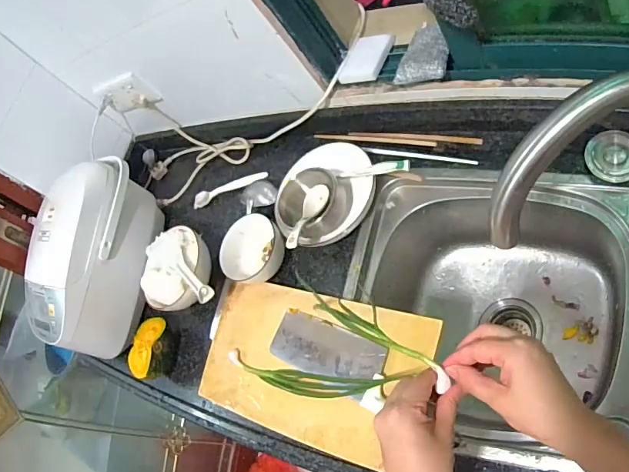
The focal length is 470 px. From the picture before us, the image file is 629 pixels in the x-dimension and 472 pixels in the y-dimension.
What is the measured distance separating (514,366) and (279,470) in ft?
4.15

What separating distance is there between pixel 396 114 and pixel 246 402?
48.8cm

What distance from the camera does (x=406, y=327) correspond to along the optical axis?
58.1cm

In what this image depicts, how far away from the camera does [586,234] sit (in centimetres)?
58.6

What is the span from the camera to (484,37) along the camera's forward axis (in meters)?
0.55

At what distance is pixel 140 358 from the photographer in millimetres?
757

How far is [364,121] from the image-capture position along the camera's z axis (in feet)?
2.43

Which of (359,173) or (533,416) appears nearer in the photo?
(533,416)

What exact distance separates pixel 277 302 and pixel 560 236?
0.43 metres

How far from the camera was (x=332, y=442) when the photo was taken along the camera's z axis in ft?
1.91

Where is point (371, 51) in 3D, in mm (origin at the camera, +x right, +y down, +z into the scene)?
(75, -282, 684)

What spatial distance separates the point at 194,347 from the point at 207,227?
9.03 inches

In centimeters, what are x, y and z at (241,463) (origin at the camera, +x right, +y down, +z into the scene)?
(-27.5, 73.0, 142.5)

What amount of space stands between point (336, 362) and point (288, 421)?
0.12 metres

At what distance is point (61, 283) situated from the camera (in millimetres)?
743

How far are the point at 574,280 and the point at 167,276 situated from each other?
664mm

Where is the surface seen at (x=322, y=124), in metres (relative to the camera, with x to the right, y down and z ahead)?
(0.009, -0.187, 0.787)

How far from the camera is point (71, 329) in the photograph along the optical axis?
743 millimetres

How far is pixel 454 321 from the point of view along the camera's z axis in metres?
0.74
